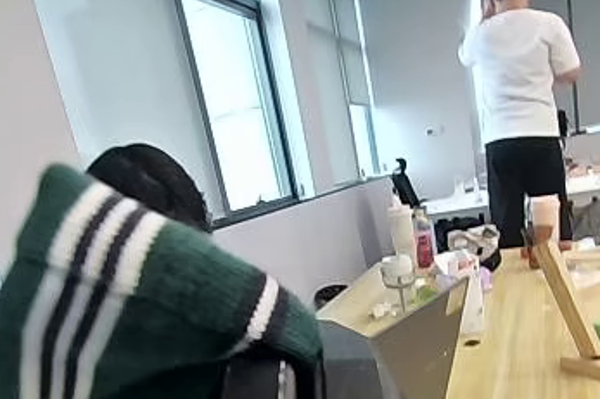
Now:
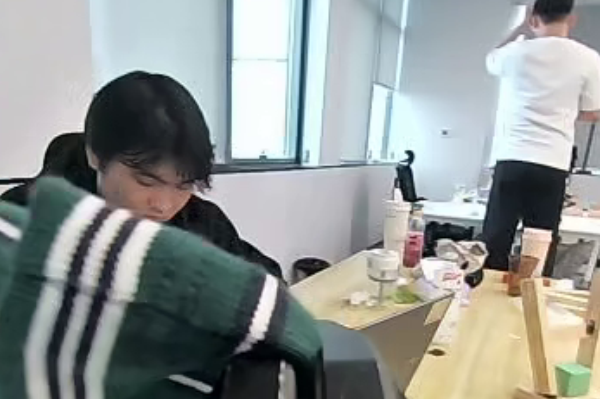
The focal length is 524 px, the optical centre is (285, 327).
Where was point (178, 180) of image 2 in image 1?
hidden
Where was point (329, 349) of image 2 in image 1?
on the gripper
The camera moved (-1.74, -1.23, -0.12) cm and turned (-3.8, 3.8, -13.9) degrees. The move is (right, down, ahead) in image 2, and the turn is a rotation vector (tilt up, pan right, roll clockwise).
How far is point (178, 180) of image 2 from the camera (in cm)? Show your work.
Same point in image 1: hidden, so can't triangulate
Estimated depth ~ 91.9 cm
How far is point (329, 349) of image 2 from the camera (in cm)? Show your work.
Same point in image 1: it moves with the camera, so can't triangulate
Estimated depth ~ 8.0 cm
